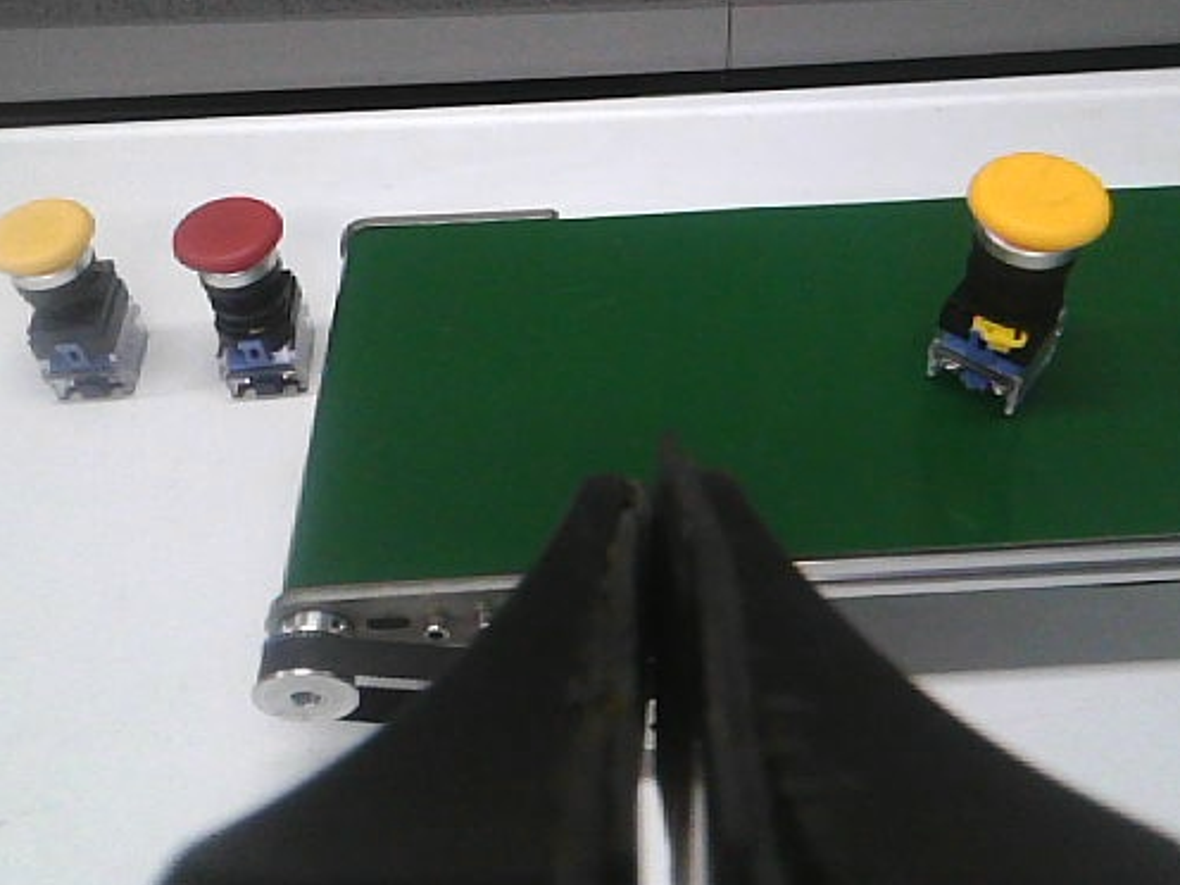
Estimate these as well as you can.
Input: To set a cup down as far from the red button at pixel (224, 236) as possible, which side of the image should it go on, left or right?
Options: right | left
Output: right
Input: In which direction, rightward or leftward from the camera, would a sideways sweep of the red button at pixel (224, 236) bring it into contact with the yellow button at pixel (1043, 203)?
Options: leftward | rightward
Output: rightward
